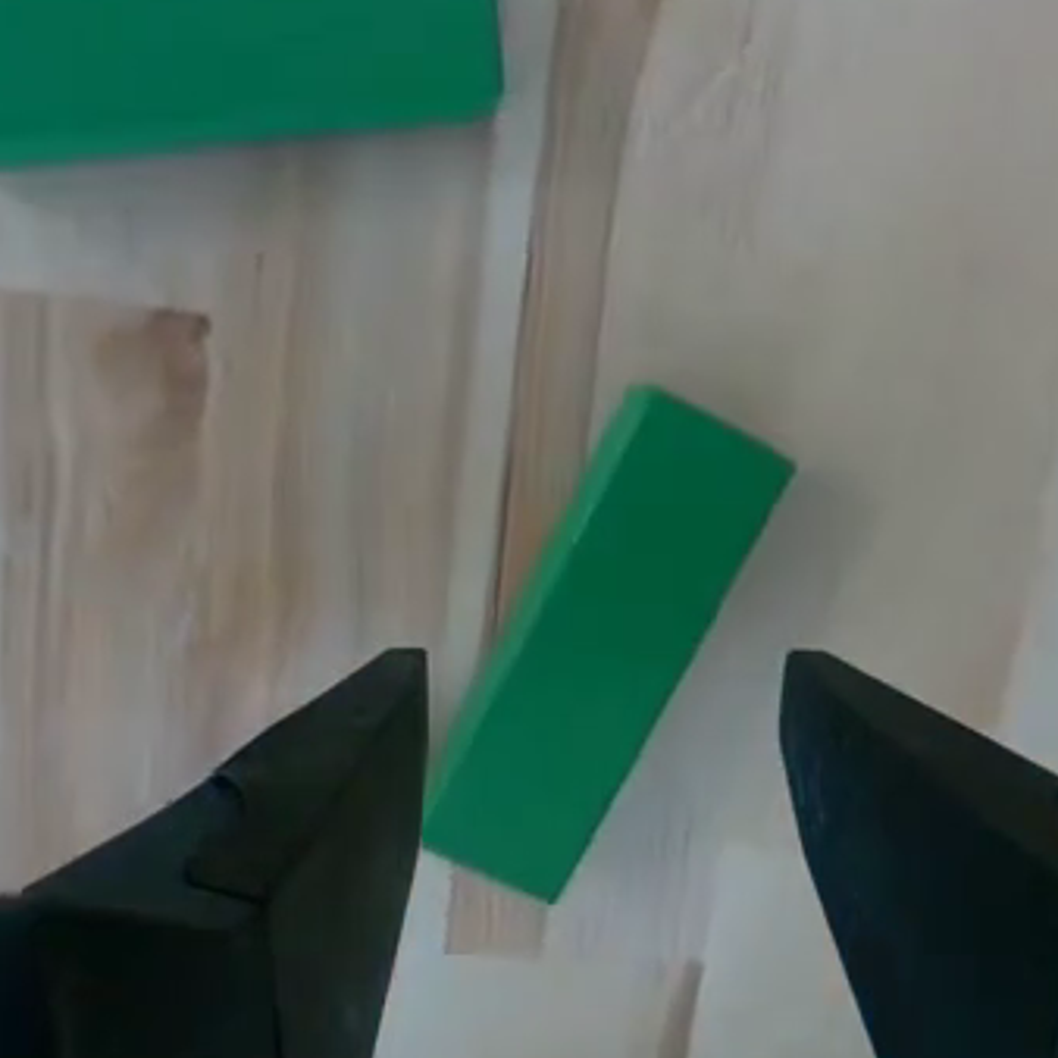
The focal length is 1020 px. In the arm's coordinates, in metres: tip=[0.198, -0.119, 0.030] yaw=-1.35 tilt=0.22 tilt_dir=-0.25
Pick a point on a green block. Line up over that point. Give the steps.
Green block: pixel (687, 480)
Where the gripper would land: (575, 619)
Gap right in the picture ≈ 0.016 m
Gap up in the picture ≈ 0.020 m
Picture right, in the arm's axes = (cos(yaw), sin(yaw)) = (cos(-1.35), sin(-1.35)) = (0.219, -0.976)
Picture up, in the arm's axes = (-sin(yaw), cos(yaw)) = (0.976, 0.219)
Move = gap right × picture right + gap up × picture up = 0.016 × (0.219, -0.976) + 0.020 × (0.976, 0.219) = (0.023, -0.011) m
Target = tip + move = (0.198, -0.119) + (0.023, -0.011) = (0.221, -0.130) m
Distance to move = √(0.023² + (-0.011)²) = 0.025 m
Lined up already (within 0.02 m)? 0.025 ≥ 0.02, so no
